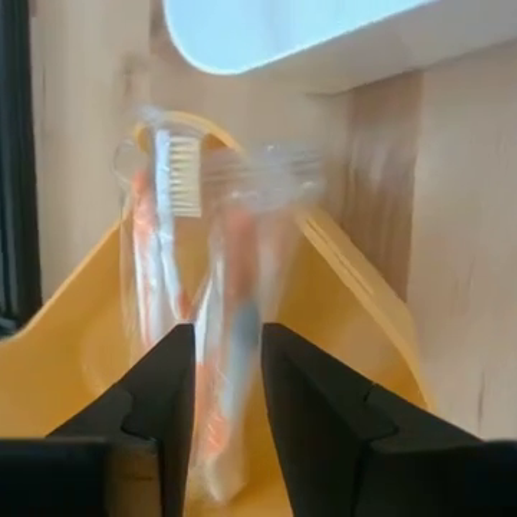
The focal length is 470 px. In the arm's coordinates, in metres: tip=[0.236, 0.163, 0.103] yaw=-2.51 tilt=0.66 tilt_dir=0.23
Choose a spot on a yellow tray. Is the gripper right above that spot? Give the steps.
Yellow tray: at (32, 378)
Spot straight below the gripper: (368, 284)
Offset right in the picture ≈ -0.158 m
Offset up in the picture ≈ -0.058 m
Picture right, in the arm's axes = (cos(yaw), sin(yaw)) = (cos(-2.51), sin(-2.51)) = (-0.807, -0.590)
Picture up, in the arm's axes = (-sin(yaw), cos(yaw)) = (0.590, -0.807)
Move = offset right * picture right + offset up * picture up = -0.158 * (-0.807, -0.590) + (-0.058) * (0.590, -0.807) = (0.093, 0.140) m
Target = tip + move = (0.236, 0.163) + (0.093, 0.140) = (0.329, 0.303) m
Length of the move = sqrt(0.093^2 + 0.140^2) = 0.168 m
Lined up (within 0.02 m)? 0.168 >= 0.02, so no
